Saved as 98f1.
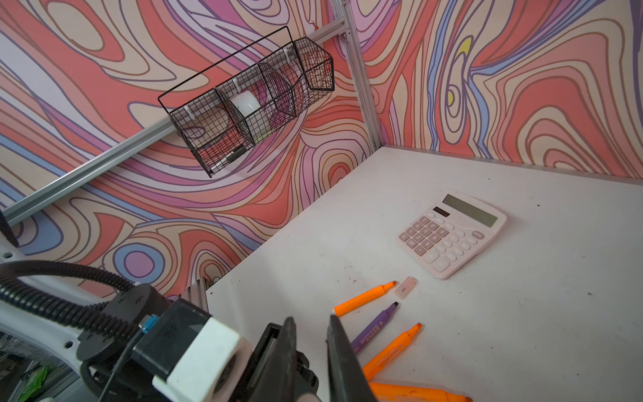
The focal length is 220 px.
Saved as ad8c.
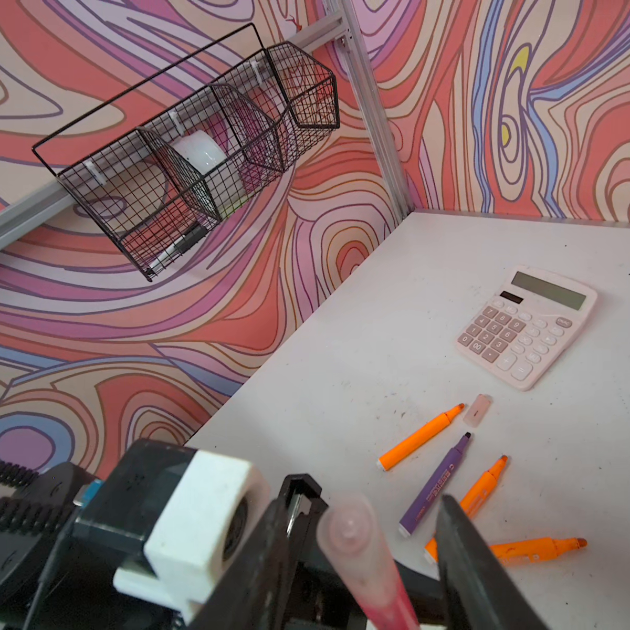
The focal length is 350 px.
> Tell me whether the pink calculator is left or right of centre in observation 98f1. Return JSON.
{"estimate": "right"}
